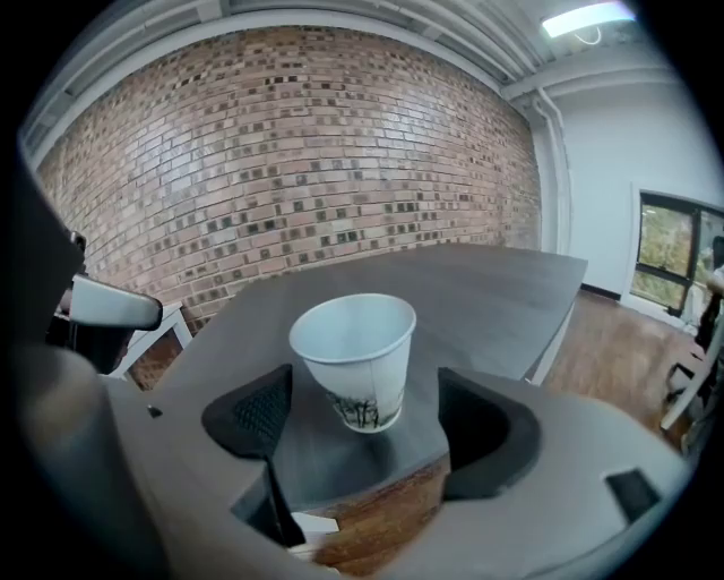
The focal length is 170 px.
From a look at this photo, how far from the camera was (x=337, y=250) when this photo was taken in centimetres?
81.9

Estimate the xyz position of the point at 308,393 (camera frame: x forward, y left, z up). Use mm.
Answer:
(146, 54, -104)

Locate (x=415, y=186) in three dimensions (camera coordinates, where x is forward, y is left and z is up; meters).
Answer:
(0.871, -0.298, 0.576)

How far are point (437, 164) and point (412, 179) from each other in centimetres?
24.0

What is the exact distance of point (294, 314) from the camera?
0.322 m

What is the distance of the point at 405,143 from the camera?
2.560 ft

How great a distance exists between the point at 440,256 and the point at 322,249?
0.527 meters

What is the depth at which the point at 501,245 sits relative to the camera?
130.4cm

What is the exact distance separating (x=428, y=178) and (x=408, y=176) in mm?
143

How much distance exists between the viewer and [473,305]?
24.9 centimetres

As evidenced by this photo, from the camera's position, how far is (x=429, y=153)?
33.20 inches

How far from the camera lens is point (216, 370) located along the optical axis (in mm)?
176

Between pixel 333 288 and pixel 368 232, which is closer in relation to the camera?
pixel 333 288

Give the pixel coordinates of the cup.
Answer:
(353, 351)

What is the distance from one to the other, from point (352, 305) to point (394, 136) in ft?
3.491

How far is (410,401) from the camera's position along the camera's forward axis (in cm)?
12.5

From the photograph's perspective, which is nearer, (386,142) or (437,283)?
(437,283)

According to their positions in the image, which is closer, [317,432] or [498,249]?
[317,432]
